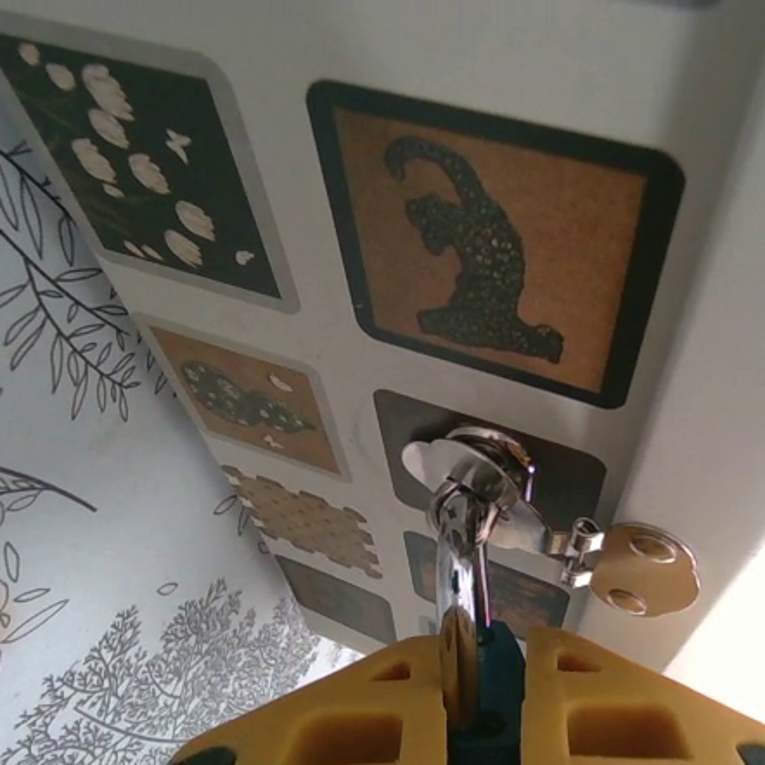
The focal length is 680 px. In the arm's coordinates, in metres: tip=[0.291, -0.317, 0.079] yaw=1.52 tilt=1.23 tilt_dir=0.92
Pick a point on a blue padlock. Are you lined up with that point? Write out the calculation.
Blue padlock: at (488, 748)
Going straight down, the gripper lands at: (103, 503)
Gap right in the image ≈ -0.011 m (measured in the arm's xy plane; from this camera angle, the point appears right of the landing spot)
Gap up in the image ≈ 0.024 m (measured in the arm's xy plane; from this camera angle, the point appears below the landing spot)
Image right, in the arm's axes = (cos(yaw), sin(yaw)) = (cos(1.52), sin(1.52)) = (0.051, 0.999)
Image up, in the arm's axes = (-sin(yaw), cos(yaw)) = (-0.999, 0.051)
Move = gap right × image right + gap up × image up = -0.011 × (0.051, 0.999) + 0.024 × (-0.999, 0.051) = (-0.025, -0.010) m
New position = tip + move = (0.291, -0.317) + (-0.025, -0.010) = (0.266, -0.327) m
Distance to move = √((-0.025)² + (-0.010)²) = 0.027 m
Lined up (within 0.02 m)? 0.027 ≥ 0.02, so no
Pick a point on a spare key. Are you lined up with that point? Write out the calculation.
Spare key: at (642, 568)
Going straight down, the gripper lands at: (103, 503)
Gap right in the image ≈ 0.014 m
Gap up in the image ≈ 0.020 m (measured in the arm's xy plane; from this camera angle, the point appears below the landing spot)
Image right, in the arm's axes = (cos(yaw), sin(yaw)) = (cos(1.52), sin(1.52)) = (0.051, 0.999)
Image up, in the arm's axes = (-sin(yaw), cos(yaw)) = (-0.999, 0.051)
Move = gap right × image right + gap up × image up = 0.014 × (0.051, 0.999) + 0.020 × (-0.999, 0.051) = (-0.019, 0.015) m
New position = tip + move = (0.291, -0.317) + (-0.019, 0.015) = (0.272, -0.302) m
Distance to move = √((-0.019)² + 0.015²) = 0.024 m
Lined up (within 0.02 m)? 0.024 ≥ 0.02, so no
